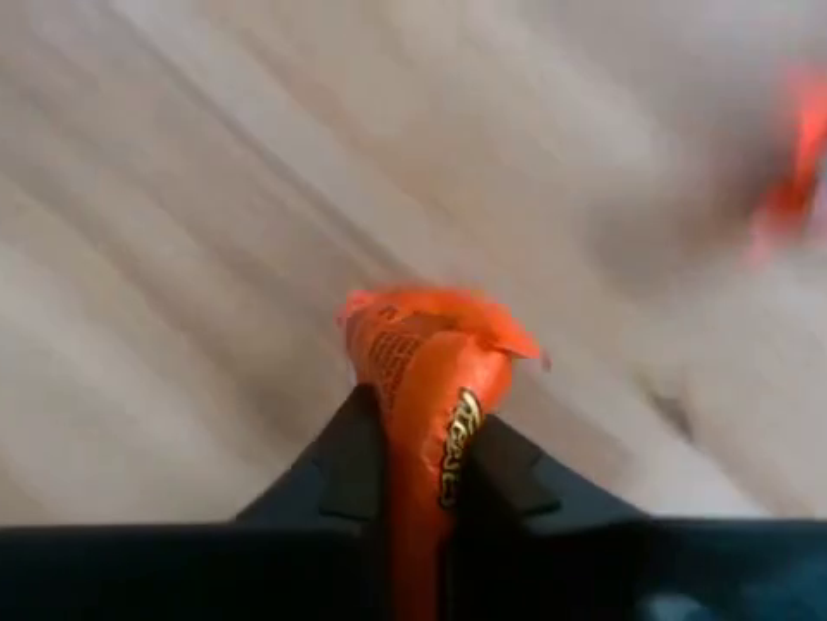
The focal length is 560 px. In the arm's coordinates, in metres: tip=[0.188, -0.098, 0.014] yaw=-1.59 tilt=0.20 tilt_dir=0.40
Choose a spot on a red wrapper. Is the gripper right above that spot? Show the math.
Red wrapper: pixel (803, 131)
Where the gripper would land: (410, 407)
Error right in the image ≈ 0.089 m
Error up in the image ≈ 0.057 m
Image right, in the arm's axes = (cos(yaw), sin(yaw)) = (cos(-1.59), sin(-1.59)) = (-0.019, -1.000)
Image up, in the arm's axes = (-sin(yaw), cos(yaw)) = (1.000, -0.019)
Move = error right * image right + error up * image up = 0.089 * (-0.019, -1.000) + 0.057 * (1.000, -0.019) = (0.055, -0.090) m
New position = tip + move = (0.188, -0.098) + (0.055, -0.090) = (0.243, -0.188) m
Length of the move = sqrt(0.055^2 + (-0.090)^2) = 0.105 m
Lined up (within 0.02 m)? 0.105 >= 0.02, so no
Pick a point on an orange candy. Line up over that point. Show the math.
Orange candy: pixel (426, 394)
Where the gripper would land: (410, 407)
Error right in the image ≈ 0.002 m
Error up in the image ≈ 0.010 m
Image right, in the arm's axes = (cos(yaw), sin(yaw)) = (cos(-1.59), sin(-1.59)) = (-0.019, -1.000)
Image up, in the arm's axes = (-sin(yaw), cos(yaw)) = (1.000, -0.019)
Move = error right * image right + error up * image up = 0.002 * (-0.019, -1.000) + 0.010 * (1.000, -0.019) = (0.010, -0.002) m
New position = tip + move = (0.188, -0.098) + (0.010, -0.002) = (0.198, -0.100) m
Length of the move = sqrt(0.010^2 + (-0.002)^2) = 0.010 m
Already lined up (within 0.02 m)? 0.010 < 0.02, so yes
